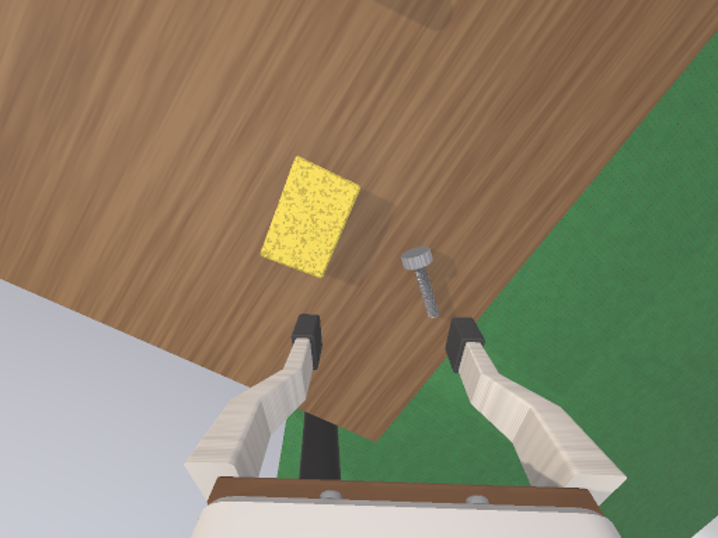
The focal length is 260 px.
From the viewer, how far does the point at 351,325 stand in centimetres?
27.7

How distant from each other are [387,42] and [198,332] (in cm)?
31.4

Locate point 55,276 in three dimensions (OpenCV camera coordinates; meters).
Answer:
(-0.267, 0.007, 0.225)

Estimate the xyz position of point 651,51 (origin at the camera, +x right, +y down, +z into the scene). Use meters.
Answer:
(0.274, -0.204, 0.240)

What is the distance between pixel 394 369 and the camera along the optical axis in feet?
0.98

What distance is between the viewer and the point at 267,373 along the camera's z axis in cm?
27.9

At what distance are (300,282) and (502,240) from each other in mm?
217

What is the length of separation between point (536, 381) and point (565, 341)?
0.31 meters

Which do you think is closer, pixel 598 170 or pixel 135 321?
pixel 135 321

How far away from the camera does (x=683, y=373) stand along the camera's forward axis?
1767mm

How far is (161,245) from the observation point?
0.754 feet

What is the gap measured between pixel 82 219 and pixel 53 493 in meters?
0.41

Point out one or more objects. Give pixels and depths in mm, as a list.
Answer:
- sponge (309, 217): 215 mm
- bolt (417, 261): 237 mm

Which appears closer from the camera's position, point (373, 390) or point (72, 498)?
point (373, 390)

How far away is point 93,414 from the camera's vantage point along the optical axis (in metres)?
0.45

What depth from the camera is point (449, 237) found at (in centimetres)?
26.4

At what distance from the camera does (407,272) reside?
0.882 ft

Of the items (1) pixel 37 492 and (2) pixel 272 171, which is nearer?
(2) pixel 272 171
